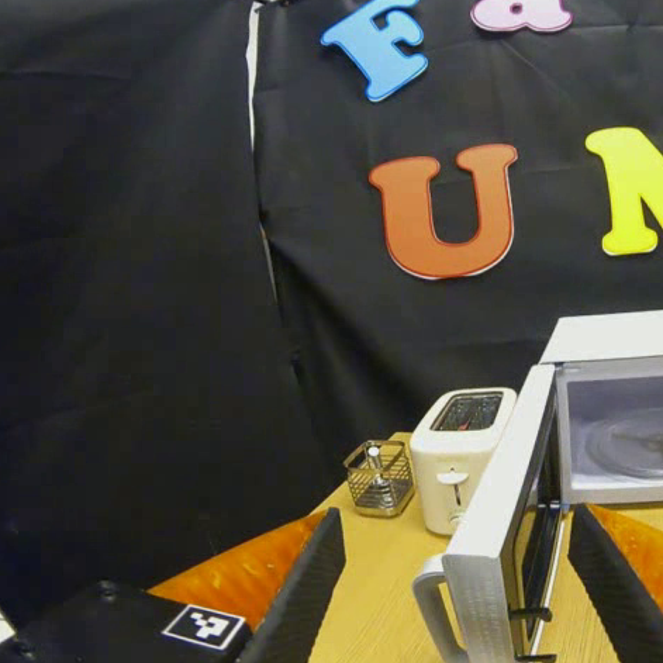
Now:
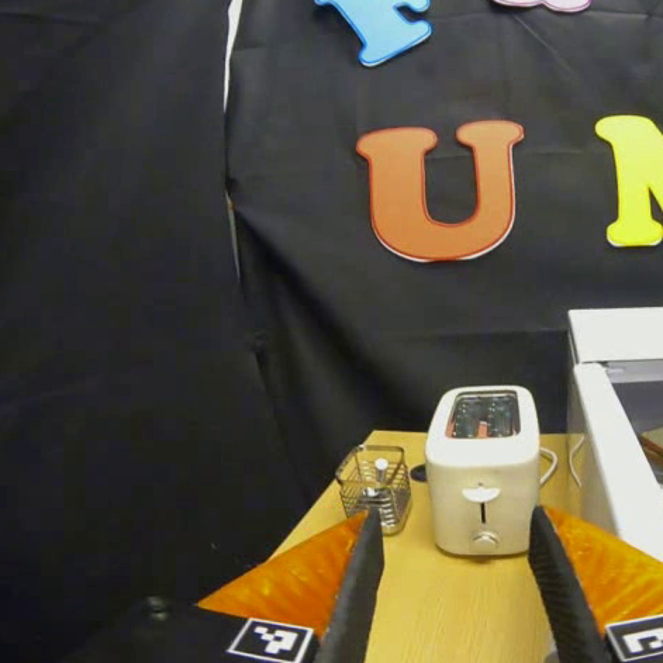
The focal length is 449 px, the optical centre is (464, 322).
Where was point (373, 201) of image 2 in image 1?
[387, 227]
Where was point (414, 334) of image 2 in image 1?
[431, 345]
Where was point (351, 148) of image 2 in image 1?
[364, 179]
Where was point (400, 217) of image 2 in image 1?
[411, 240]
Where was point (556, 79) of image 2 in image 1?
[546, 98]
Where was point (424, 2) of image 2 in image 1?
[418, 35]
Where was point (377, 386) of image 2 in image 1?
[400, 393]
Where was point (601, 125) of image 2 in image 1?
[591, 140]
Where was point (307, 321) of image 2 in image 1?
[336, 335]
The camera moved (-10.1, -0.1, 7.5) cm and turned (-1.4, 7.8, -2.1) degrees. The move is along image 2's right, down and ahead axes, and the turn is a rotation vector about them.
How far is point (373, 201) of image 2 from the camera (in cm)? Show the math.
Same point in image 1: (387, 227)
Lens distortion: too large to triangulate
Depth by eye ~ 77.5 cm
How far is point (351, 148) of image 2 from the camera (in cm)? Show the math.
Same point in image 1: (364, 179)
Lens distortion: too large to triangulate
Depth by eye ~ 76.1 cm
